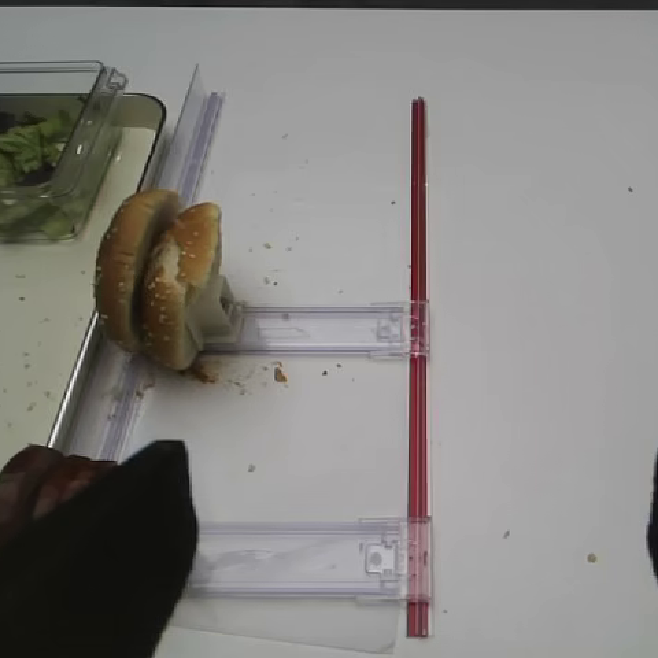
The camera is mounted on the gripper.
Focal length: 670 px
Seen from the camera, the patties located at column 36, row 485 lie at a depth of 27 centimetres.
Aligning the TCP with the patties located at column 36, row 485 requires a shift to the left.
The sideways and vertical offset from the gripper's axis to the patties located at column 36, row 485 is 16 centimetres left and 9 centimetres down.
